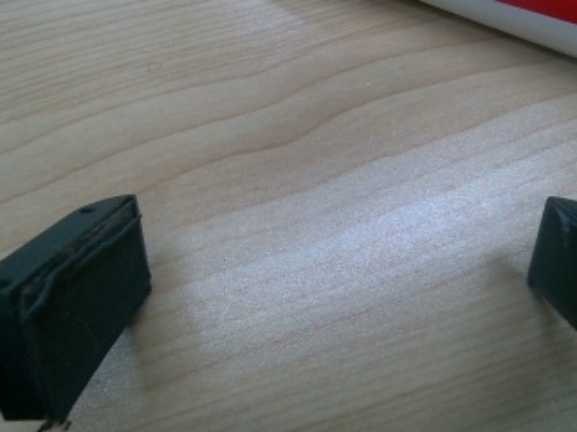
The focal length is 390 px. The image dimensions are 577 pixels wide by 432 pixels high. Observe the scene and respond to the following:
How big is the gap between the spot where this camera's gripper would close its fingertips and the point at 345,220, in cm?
0.7

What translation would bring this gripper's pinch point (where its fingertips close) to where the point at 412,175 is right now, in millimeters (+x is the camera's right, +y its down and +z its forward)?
(18, -13, -3)

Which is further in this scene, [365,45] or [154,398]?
[365,45]

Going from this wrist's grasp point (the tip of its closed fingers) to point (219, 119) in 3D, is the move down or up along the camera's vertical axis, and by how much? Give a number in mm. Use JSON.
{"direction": "up", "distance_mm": 31}

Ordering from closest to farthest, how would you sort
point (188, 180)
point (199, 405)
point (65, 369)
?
1. point (65, 369)
2. point (199, 405)
3. point (188, 180)

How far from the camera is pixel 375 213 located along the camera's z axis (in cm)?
10.4

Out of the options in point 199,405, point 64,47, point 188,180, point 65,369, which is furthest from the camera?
point 64,47

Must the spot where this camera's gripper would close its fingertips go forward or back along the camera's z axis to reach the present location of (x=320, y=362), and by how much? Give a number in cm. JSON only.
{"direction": "back", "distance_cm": 2.0}

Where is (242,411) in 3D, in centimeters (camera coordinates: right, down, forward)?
(-1.0, 4.4, 8.8)

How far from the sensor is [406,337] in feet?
0.302

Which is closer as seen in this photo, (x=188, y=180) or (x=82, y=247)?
(x=82, y=247)

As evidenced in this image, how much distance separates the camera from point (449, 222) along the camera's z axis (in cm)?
10.3

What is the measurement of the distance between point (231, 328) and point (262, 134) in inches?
2.17

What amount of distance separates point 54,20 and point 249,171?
3.49 inches

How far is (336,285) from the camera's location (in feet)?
0.320

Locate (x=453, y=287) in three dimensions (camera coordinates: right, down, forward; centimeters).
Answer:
(4.2, 1.8, 9.6)

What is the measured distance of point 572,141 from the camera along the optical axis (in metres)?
0.111

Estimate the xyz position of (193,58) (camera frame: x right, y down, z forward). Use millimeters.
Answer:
(-30, -50, 127)

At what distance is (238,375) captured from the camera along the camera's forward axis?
91 mm

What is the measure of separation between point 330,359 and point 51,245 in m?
0.062

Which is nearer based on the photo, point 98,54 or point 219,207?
point 219,207

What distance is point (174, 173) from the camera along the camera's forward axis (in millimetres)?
111

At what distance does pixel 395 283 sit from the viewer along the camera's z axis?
0.319 feet

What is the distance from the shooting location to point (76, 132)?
0.385ft

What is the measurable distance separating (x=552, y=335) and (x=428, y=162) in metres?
0.054

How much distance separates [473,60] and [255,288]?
0.328 ft

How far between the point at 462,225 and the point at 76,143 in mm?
111
